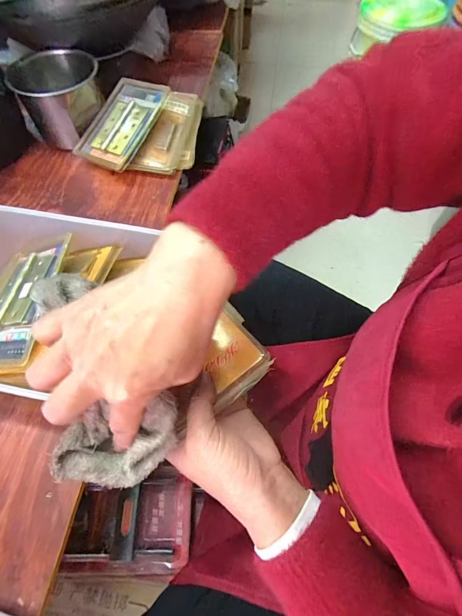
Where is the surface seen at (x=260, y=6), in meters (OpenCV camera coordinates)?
(0.189, -1.903, 2.002)

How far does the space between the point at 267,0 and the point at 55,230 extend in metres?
2.497

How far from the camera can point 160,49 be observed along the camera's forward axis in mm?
728

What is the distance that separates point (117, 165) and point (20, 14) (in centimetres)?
27.9

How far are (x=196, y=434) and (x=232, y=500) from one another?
51 mm

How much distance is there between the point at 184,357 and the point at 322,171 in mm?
152

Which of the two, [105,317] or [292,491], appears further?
[292,491]

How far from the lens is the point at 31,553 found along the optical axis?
0.317m

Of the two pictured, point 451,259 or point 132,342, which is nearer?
point 132,342

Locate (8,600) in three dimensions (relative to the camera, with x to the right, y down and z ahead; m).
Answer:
(-0.212, 0.278, 0.301)

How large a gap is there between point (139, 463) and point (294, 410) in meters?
0.316

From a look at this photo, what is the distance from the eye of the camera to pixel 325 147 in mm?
216

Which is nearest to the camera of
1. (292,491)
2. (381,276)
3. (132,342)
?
(132,342)

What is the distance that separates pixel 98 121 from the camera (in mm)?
591

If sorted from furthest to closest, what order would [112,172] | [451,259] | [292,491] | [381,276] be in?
[112,172] → [381,276] → [292,491] → [451,259]

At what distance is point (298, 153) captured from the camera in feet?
0.689

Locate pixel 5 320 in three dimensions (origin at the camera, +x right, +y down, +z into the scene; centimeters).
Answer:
(-26.9, 1.4, 37.9)

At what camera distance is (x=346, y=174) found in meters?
0.239

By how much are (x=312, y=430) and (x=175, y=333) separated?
0.267 m

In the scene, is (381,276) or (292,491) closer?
(292,491)

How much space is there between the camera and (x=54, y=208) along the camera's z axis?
538 mm

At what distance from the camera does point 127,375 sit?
180mm

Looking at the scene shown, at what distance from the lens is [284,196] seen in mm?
201
